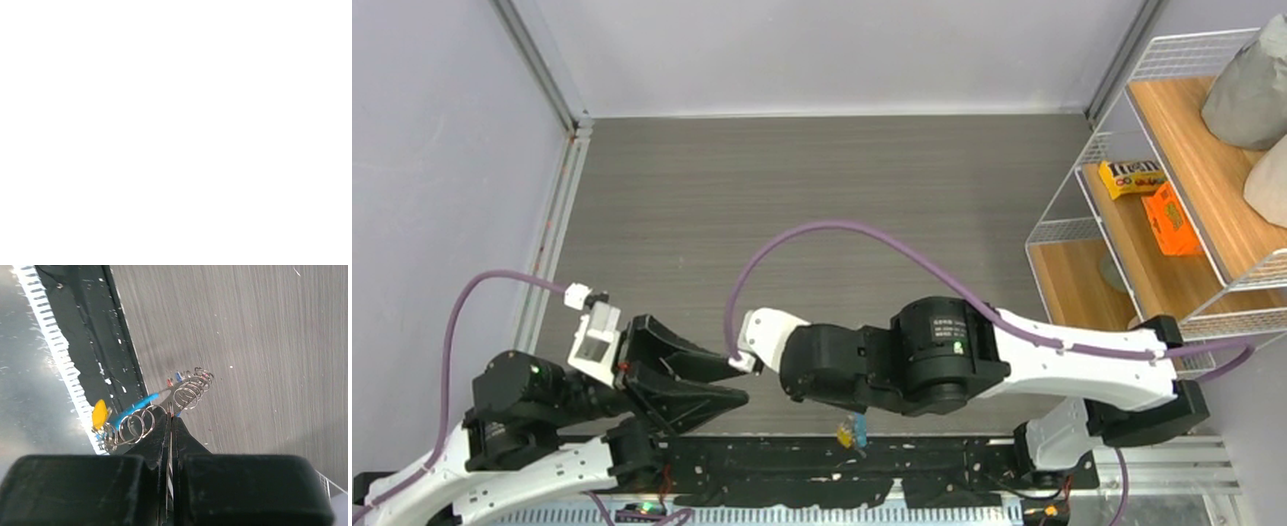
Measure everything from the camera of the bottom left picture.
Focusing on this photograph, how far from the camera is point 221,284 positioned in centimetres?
41.1

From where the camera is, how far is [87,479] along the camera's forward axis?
0.03m

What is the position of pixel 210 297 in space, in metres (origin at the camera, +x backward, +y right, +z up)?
(-0.413, 0.070, 0.191)

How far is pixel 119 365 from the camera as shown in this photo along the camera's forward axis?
1.323 ft

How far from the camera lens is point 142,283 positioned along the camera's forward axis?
377 mm

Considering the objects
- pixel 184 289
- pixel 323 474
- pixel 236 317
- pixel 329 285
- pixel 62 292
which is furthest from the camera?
pixel 323 474

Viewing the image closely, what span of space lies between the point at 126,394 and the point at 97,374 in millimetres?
67

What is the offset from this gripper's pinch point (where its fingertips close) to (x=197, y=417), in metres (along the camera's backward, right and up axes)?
(-0.325, 0.052, -0.031)

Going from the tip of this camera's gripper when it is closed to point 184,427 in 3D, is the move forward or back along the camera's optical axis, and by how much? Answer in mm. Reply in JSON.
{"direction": "back", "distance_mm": 33}

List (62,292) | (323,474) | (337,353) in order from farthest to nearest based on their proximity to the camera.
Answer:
1. (323,474)
2. (337,353)
3. (62,292)

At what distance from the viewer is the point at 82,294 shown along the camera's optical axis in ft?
1.17

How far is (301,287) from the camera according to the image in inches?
17.86

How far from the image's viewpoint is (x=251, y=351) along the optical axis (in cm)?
46.4

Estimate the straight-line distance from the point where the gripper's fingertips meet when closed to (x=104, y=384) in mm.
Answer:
289

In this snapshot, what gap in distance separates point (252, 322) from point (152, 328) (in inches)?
8.34

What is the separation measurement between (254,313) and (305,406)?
28.0 cm

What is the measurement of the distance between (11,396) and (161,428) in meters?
0.38

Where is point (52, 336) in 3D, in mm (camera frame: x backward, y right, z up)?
(-362, -210, 101)

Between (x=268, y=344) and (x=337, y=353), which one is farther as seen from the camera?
(x=337, y=353)

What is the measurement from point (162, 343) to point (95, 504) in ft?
1.32

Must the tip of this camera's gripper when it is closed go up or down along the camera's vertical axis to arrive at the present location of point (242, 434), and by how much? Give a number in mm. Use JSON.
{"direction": "down", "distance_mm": 78}

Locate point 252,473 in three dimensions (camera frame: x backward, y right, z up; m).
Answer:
(-0.033, 0.012, -0.012)

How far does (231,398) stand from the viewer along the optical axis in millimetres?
483

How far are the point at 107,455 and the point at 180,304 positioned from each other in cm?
41.1

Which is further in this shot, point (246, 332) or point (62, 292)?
point (246, 332)

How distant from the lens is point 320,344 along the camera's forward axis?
50.4cm

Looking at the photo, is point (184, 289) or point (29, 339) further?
point (184, 289)
